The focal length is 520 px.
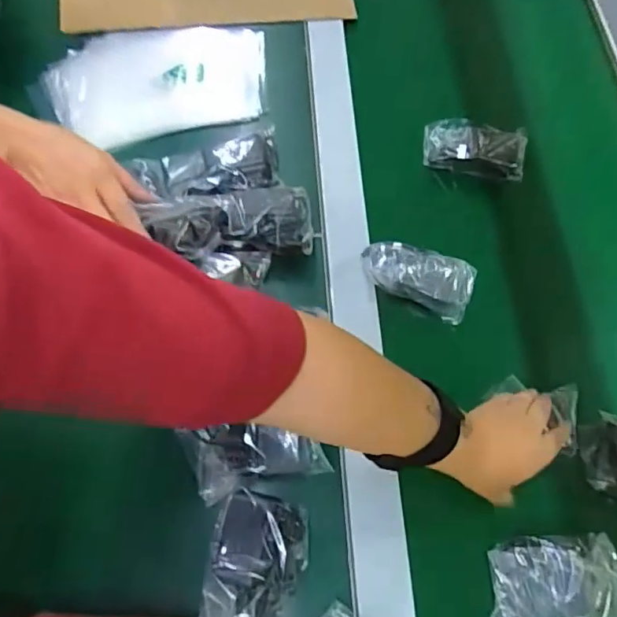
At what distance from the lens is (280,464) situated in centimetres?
46.6

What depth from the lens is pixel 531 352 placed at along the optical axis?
1175 millimetres

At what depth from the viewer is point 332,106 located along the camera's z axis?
32.80 inches

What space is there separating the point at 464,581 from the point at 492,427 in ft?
0.625

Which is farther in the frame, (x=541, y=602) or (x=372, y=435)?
(x=541, y=602)

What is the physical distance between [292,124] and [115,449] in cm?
53.9

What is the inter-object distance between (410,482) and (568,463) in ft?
0.551

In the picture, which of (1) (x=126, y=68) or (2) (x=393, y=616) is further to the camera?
(1) (x=126, y=68)

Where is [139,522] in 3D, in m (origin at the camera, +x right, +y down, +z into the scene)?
(-0.163, 0.211, 0.533)

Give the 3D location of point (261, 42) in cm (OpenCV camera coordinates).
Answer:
(-6.0, -36.1, 71.8)

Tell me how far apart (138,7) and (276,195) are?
57.3 centimetres

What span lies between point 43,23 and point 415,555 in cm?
82.6

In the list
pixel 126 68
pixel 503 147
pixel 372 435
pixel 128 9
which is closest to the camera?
pixel 372 435

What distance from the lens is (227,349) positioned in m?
0.261

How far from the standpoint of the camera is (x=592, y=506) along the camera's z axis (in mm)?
508

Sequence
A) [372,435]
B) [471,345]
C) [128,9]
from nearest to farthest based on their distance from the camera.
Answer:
[372,435] → [128,9] → [471,345]

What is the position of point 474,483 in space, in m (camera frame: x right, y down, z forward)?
(0.142, 0.148, 0.427)

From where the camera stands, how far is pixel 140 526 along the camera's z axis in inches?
20.95

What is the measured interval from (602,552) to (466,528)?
137mm

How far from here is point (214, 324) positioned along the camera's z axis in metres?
0.260

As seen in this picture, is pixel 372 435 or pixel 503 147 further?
pixel 503 147

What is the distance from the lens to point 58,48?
0.746 m

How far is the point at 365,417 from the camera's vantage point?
1.187 ft
